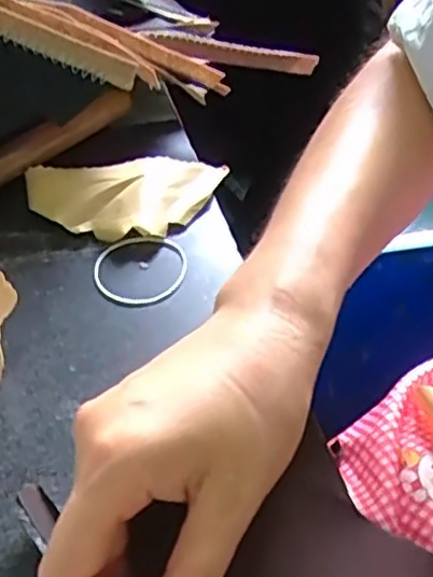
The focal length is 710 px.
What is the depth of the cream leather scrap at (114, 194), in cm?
44.5
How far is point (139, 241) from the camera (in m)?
0.41
